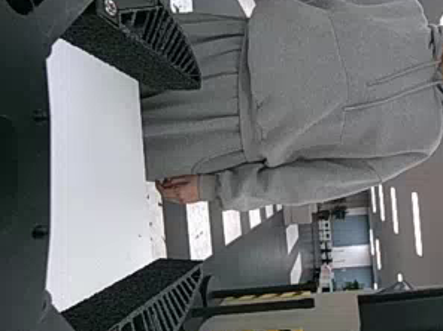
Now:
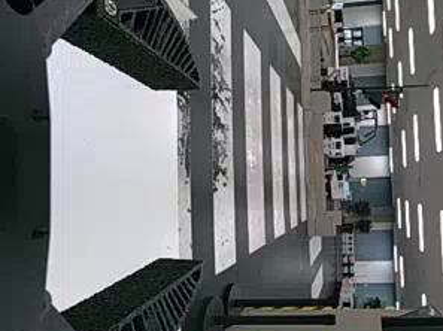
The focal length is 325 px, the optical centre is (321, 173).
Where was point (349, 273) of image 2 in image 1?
[327, 259]
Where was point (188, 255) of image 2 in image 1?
[161, 249]
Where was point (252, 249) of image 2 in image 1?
[228, 241]
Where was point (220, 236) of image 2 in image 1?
[194, 229]
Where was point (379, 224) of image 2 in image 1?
[354, 209]
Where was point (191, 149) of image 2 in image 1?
[159, 142]
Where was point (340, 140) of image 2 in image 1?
hidden
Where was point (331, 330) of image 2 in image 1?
[311, 313]
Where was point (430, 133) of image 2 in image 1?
hidden
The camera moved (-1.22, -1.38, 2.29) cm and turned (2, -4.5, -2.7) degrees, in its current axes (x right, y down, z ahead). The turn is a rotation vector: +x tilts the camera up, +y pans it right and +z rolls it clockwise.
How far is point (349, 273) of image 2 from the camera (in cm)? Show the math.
Match in image 1: (327, 259)
Lens distortion: small
With the camera's turn undone = (327, 259) rotated by (-2, 4.5, 2.7) degrees = (348, 272)
Parallax in x = 348 - 349 = -1 px, too small to triangulate
Depth ≈ 1350.6 cm
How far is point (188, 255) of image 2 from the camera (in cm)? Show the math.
Match in image 1: (161, 249)
Lens distortion: small
With the camera's turn undone = (161, 249) rotated by (-2, 4.5, 2.7) degrees = (187, 251)
Parallax in y = 251 - 255 = -4 px, too small to triangulate
Depth ≈ 205.4 cm
